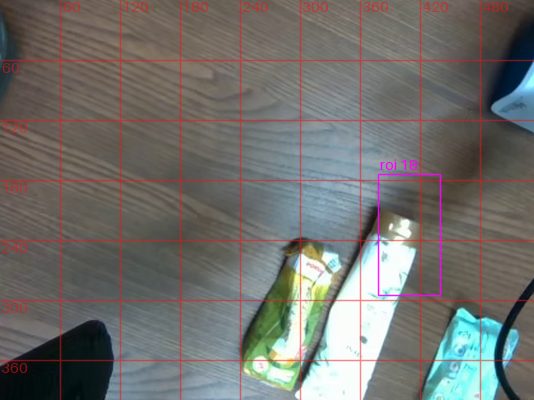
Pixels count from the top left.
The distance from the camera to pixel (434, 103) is four hundred twenty-eight millimetres.
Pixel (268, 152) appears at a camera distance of four hundred twenty-one millimetres.
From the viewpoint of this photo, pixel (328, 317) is four hundred seventeen millimetres away.
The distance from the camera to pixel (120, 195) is four hundred fifteen millimetres.
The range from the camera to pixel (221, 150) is four hundred eighteen millimetres.
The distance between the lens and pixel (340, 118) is four hundred twenty-three millimetres.
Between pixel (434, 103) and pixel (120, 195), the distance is three hundred thirty-five millimetres.
